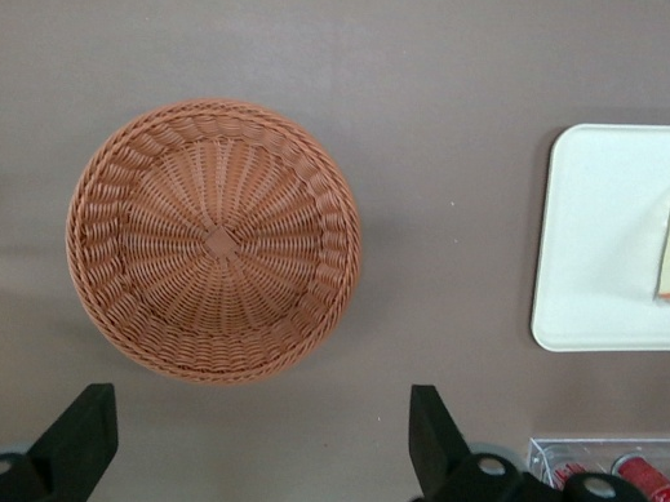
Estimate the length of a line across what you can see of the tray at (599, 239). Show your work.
Real size ≈ 26.9 cm
Edges: (622, 125), (622, 350)
Size in the image = 350 − 125 = 225 px
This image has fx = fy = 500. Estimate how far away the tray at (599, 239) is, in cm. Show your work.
Depth = focal length × real size ÷ size in the image = 500 × 26.9 ÷ 225 = 59.8 cm
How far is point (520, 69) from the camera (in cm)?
53.7
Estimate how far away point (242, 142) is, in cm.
52.3
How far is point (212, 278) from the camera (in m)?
0.551
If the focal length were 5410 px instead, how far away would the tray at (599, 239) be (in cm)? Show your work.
Depth = focal length × real size ÷ size in the image = 5410 × 26.9 ÷ 225 = 646.8 cm
